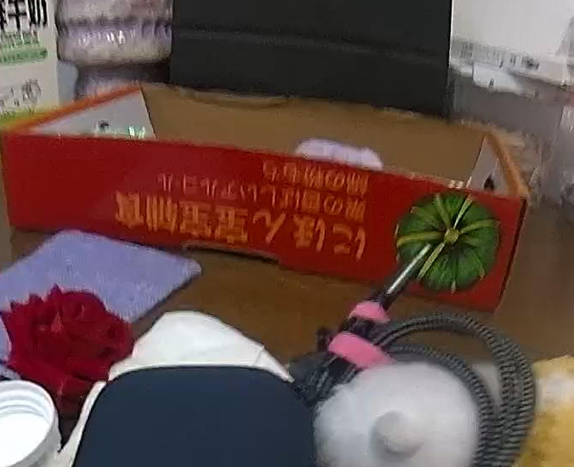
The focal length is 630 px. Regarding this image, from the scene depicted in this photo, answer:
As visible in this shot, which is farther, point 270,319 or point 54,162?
point 54,162

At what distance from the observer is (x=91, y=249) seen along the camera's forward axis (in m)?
0.366

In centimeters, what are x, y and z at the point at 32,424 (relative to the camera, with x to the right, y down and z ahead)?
(-8.7, 6.4, 19.7)

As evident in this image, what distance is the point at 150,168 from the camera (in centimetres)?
37.3

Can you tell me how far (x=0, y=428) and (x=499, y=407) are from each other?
16.5 cm

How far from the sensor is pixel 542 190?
58.5cm

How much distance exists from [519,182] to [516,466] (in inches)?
9.13

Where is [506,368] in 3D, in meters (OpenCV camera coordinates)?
(0.067, 0.037, 0.181)

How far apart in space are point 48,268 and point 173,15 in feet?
1.107

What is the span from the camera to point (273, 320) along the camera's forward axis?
1.053 feet

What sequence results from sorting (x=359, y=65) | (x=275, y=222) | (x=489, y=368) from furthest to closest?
(x=359, y=65) > (x=275, y=222) > (x=489, y=368)

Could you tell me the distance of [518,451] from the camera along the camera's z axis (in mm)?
156

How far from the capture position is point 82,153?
380 millimetres

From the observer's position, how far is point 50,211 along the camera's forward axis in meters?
0.401

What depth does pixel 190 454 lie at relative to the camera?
16.9cm

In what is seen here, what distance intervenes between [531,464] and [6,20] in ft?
1.907

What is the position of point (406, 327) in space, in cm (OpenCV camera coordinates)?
(4.4, 3.3, 22.7)

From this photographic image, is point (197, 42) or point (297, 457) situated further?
point (197, 42)

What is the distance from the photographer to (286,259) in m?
0.377

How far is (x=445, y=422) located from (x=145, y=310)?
0.180m

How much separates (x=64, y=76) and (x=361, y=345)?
0.529m

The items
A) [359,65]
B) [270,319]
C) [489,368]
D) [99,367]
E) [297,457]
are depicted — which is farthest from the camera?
[359,65]
